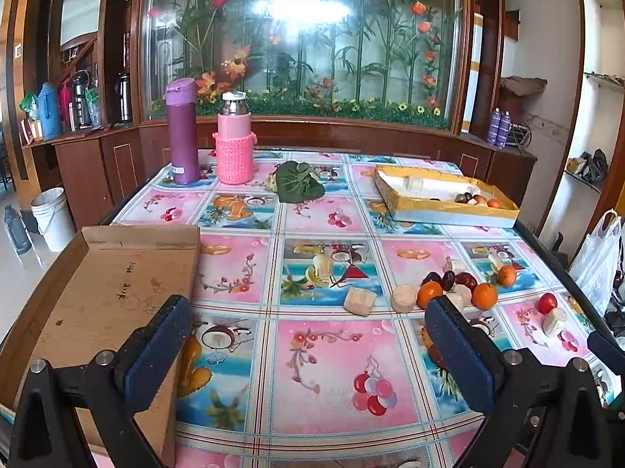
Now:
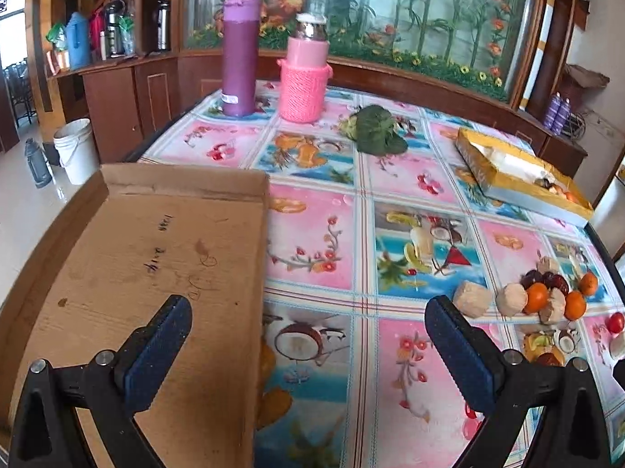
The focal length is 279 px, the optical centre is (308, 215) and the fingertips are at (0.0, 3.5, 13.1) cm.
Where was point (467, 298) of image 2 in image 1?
[350, 300]
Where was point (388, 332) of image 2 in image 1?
[285, 329]
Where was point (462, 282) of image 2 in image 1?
[349, 289]
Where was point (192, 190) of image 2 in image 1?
[149, 244]
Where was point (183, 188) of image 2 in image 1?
[142, 242]
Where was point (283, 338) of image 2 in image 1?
[207, 335]
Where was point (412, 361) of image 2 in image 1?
[304, 348]
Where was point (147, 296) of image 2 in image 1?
[119, 314]
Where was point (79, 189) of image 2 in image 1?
[63, 249]
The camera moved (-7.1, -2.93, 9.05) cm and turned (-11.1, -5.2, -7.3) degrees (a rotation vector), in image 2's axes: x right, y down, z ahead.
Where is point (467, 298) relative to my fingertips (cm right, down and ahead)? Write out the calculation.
Same point in image 1: (350, 300)
Lens distortion: too large to triangulate
Depth by eye ≈ 20.0 cm
Right of the camera ≈ 13.3 cm
Down from the camera ≈ 7.0 cm
Offset = (right, down, depth) − fingertips = (13.3, 7.0, 20.0) − (0.0, 3.5, 13.1) = (13.3, 3.5, 6.9) cm
Between the fingers? no
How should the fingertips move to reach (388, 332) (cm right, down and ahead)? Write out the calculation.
Same point in image 1: (285, 329)
Lens distortion: too large to triangulate
Depth by eye ≈ 19.5 cm
Right of the camera ≈ 6.1 cm
Down from the camera ≈ 9.0 cm
Offset = (right, down, depth) − fingertips = (6.1, 9.0, 19.5) − (0.0, 3.5, 13.1) = (6.1, 5.5, 6.4) cm
Between the fingers? no
